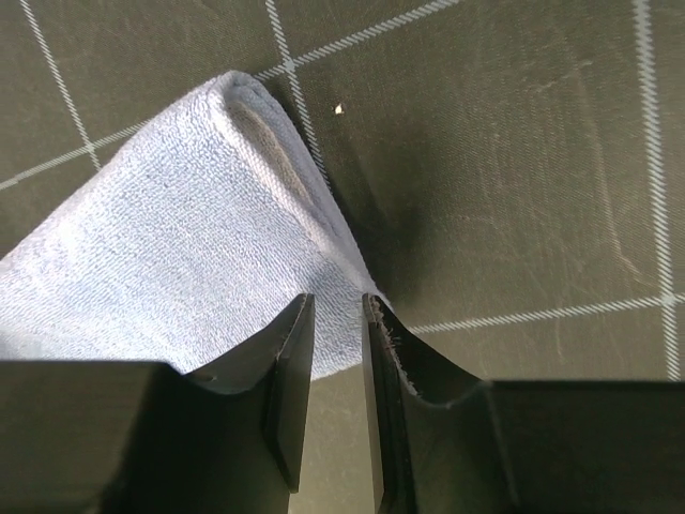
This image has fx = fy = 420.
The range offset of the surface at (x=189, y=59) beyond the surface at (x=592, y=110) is 33 mm.
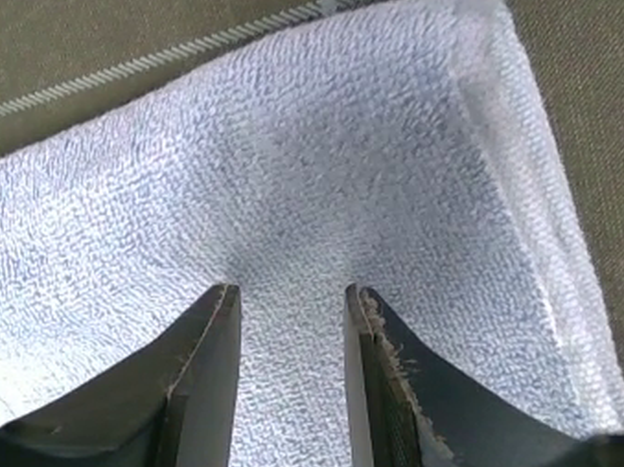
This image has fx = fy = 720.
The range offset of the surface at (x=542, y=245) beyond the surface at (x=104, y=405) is 56 mm.
